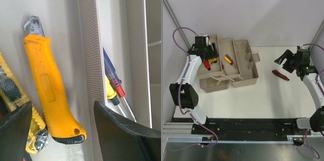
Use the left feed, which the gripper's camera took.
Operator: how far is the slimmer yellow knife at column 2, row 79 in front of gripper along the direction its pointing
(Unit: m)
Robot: 0.016 m
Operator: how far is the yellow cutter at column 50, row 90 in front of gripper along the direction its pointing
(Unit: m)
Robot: 0.011 m
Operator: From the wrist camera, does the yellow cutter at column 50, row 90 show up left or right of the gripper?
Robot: left
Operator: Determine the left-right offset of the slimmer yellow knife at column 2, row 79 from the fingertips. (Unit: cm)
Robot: left: 6.1 cm
